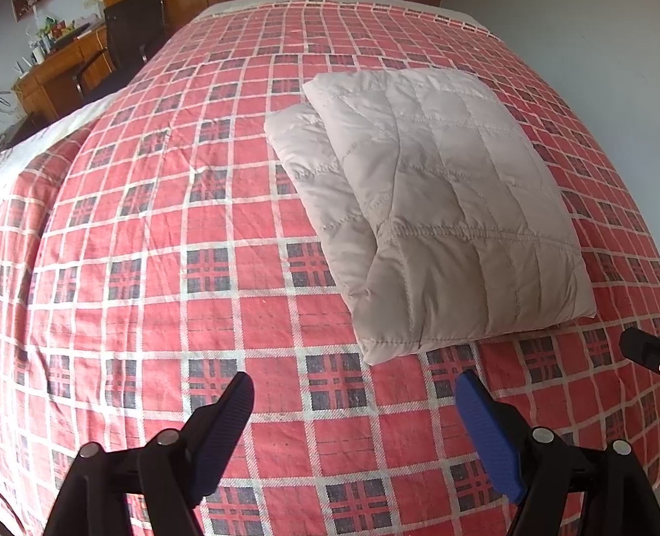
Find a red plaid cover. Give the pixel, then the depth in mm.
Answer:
(155, 261), 259 mm

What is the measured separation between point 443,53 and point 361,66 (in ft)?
0.759

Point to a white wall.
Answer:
(628, 52)

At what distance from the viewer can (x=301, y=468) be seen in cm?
18.3

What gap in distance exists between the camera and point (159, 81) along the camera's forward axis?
0.426 m

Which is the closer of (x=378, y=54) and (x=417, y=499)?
(x=417, y=499)

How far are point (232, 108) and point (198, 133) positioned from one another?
61 mm

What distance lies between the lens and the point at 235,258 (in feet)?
0.852

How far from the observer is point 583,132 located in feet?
1.433

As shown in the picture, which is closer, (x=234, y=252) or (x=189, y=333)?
(x=189, y=333)

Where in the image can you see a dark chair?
(135, 23)

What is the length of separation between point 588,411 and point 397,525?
8.35 inches

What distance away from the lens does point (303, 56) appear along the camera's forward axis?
44.5cm

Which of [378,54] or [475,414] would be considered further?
[378,54]

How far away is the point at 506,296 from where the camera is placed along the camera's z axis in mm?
181

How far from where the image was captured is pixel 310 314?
239 millimetres

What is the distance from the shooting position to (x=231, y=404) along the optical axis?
8.8 centimetres

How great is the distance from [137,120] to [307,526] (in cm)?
55.1

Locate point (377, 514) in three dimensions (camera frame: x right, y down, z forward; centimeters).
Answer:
(3.1, 17.8, 16.6)

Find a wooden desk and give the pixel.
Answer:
[51, 72]

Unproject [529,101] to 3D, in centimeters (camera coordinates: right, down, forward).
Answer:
(38.9, -34.8, 44.9)

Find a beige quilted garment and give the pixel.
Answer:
(434,212)
